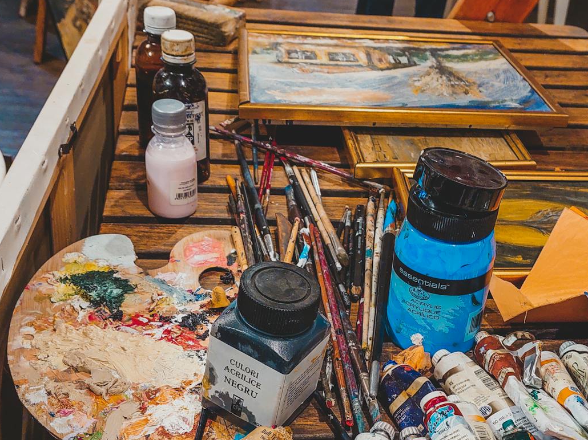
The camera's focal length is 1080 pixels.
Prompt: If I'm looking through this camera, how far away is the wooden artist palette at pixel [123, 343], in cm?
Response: 72.0 cm

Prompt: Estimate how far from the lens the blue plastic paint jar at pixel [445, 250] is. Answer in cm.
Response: 70.3 cm

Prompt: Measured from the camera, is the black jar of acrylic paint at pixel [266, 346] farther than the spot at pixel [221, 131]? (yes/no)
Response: no

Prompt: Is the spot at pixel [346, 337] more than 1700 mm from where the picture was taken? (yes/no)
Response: no

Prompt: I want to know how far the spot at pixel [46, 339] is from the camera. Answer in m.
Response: 0.701 m

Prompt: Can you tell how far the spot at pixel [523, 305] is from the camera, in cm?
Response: 80.0 cm

